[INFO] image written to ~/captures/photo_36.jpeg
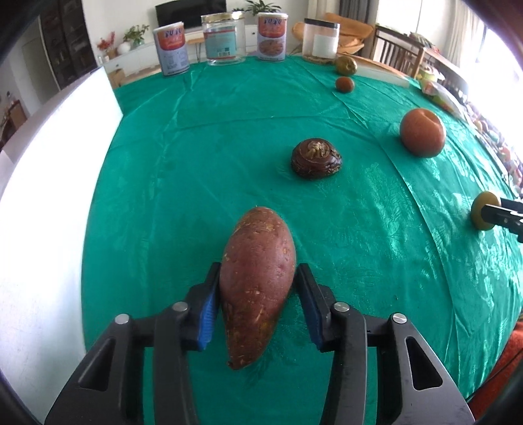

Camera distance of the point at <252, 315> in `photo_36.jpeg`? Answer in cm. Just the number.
8.3
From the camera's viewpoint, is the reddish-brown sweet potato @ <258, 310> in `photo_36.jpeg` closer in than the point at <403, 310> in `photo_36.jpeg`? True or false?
True.
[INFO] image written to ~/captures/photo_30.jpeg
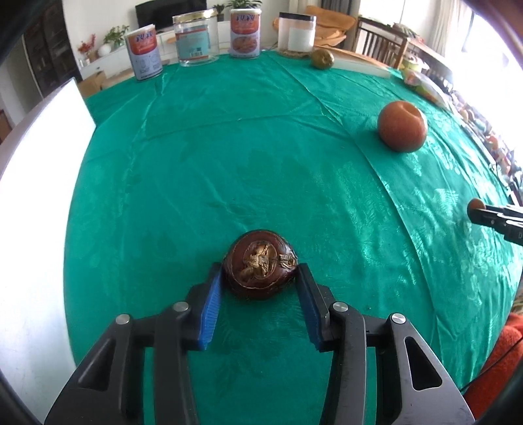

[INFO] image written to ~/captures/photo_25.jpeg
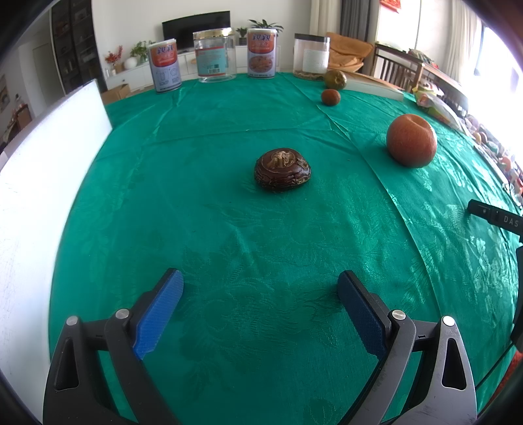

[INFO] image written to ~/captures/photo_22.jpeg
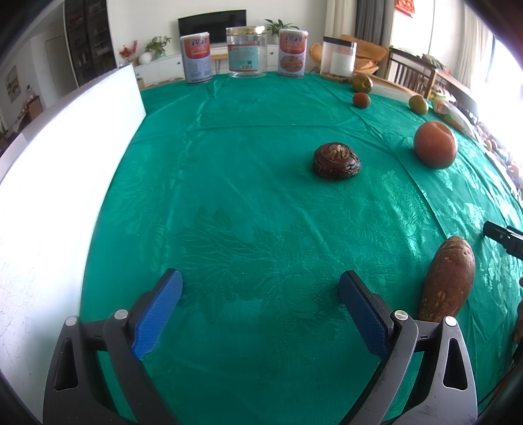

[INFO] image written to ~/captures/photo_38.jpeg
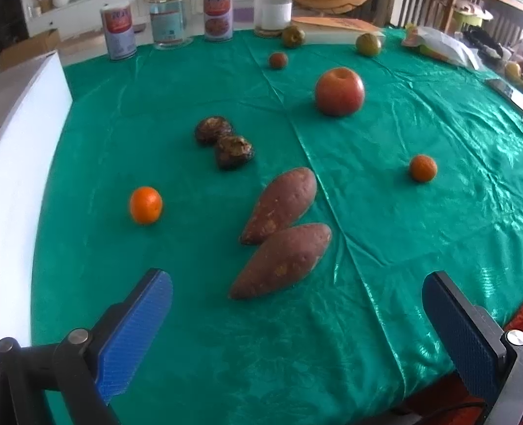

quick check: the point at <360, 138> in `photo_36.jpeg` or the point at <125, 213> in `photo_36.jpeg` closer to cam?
point at <125, 213> in `photo_36.jpeg`
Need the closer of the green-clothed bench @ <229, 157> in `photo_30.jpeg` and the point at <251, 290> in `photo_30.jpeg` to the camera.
point at <251, 290> in `photo_30.jpeg`
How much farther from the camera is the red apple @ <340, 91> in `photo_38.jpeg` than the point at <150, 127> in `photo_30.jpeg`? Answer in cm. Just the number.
13.4
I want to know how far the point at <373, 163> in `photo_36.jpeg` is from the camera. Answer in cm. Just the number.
18.0
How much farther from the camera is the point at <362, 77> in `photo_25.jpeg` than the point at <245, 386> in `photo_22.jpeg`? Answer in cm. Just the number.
27.6
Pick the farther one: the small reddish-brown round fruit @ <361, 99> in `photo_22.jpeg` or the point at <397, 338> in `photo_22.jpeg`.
small reddish-brown round fruit @ <361, 99> in `photo_22.jpeg`
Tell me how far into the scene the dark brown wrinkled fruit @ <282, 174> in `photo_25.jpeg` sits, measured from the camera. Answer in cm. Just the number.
14.4
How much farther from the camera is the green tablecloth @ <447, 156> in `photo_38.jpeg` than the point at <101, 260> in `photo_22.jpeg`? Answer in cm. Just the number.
21.2
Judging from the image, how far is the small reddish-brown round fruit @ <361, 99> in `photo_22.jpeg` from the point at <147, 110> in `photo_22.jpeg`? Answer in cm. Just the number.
37.2
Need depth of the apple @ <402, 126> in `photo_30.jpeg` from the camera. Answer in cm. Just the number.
16.4
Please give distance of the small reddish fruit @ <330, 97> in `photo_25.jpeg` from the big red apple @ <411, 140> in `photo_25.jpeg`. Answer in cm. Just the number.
15.7
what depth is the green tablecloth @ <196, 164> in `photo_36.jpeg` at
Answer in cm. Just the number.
17.6
